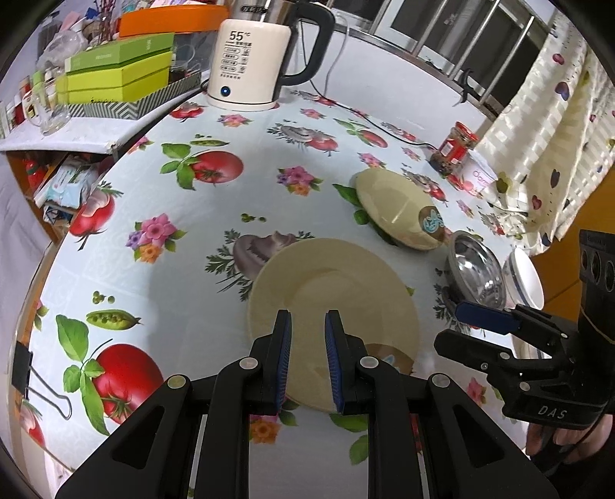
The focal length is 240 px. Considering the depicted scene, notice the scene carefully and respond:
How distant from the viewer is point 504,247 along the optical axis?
413 millimetres

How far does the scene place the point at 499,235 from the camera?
431 mm

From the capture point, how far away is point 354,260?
21.9 cm

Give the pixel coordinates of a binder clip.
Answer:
(34, 380)

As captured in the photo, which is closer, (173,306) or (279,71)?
(173,306)

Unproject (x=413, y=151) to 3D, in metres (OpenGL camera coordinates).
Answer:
(0.262, 0.260, -0.494)

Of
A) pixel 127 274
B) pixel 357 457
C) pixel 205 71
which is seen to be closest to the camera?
pixel 357 457

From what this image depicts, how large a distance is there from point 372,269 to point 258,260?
0.350 ft

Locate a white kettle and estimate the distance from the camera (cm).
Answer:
[250, 58], 27.4 cm

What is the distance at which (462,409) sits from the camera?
49 mm

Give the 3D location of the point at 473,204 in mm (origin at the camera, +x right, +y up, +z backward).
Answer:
(413, 132, -466)

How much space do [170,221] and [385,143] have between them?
453 mm

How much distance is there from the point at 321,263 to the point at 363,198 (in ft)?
0.386

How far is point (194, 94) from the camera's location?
1.303ft

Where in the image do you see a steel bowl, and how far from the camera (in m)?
[476,273], 0.296 m

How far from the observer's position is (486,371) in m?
0.097

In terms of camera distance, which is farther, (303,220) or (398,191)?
(398,191)

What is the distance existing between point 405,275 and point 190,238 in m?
0.232

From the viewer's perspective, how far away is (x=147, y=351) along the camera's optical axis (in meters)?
0.140

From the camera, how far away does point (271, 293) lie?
7.31 inches
